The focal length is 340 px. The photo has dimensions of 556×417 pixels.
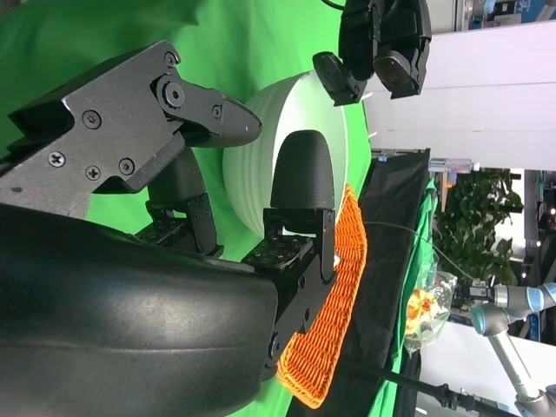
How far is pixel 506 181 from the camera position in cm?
392.5

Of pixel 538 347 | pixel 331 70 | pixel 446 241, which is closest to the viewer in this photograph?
pixel 331 70

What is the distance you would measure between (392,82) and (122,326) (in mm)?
307

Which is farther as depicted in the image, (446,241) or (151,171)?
(446,241)

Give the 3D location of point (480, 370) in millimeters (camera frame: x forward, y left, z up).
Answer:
(1671, -995, -817)

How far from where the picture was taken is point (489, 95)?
2131 millimetres

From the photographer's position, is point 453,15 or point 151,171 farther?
point 453,15

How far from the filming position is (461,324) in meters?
1.819

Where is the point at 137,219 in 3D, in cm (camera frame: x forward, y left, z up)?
(28.0, 12.0, -1.0)

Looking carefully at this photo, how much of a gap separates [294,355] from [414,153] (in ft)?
3.242

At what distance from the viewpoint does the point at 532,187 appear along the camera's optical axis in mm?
4991

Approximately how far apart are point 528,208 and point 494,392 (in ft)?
14.469

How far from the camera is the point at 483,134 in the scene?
2.323 metres

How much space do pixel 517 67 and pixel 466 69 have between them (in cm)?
26.8

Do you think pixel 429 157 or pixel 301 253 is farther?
pixel 429 157

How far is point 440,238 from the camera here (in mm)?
3891

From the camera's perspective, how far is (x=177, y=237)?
6.26 inches

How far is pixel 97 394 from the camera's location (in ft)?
0.202

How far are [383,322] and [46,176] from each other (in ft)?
3.229

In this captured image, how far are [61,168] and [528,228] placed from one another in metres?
6.091

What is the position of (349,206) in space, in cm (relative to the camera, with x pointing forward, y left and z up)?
(52.4, -10.4, 0.2)

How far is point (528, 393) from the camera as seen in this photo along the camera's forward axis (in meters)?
1.326

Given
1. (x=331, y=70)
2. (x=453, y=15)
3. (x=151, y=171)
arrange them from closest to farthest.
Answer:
(x=151, y=171) → (x=331, y=70) → (x=453, y=15)
